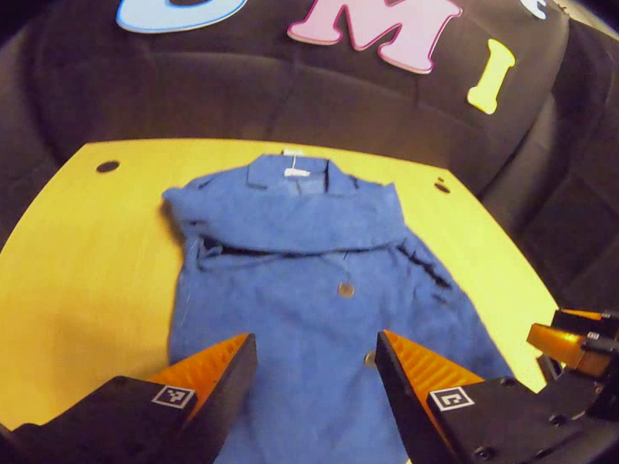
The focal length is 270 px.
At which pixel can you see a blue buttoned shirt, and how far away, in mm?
(299, 306), 308 mm

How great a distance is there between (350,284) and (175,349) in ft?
0.780

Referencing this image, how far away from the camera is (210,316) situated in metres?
0.271

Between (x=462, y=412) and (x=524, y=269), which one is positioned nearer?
(x=462, y=412)

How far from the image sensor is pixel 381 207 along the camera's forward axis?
489mm

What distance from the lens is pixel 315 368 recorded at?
24.5 centimetres

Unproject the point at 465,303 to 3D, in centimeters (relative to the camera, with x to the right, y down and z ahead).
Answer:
(23.6, 11.9, 34.2)

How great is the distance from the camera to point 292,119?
1.922ft

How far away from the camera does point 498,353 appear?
272mm

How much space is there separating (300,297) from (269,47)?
0.534 m

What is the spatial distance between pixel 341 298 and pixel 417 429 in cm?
26.6

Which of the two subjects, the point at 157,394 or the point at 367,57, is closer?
the point at 157,394

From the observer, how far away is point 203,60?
40.2cm

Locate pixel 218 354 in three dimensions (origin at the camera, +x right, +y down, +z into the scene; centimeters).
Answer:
(-4.4, 6.6, 11.0)

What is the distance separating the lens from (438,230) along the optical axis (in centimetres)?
51.3

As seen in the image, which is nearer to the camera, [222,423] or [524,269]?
[222,423]

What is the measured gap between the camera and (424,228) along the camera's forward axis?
505mm

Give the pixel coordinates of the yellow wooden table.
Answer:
[73, 274]

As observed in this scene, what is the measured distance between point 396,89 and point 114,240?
2.286ft
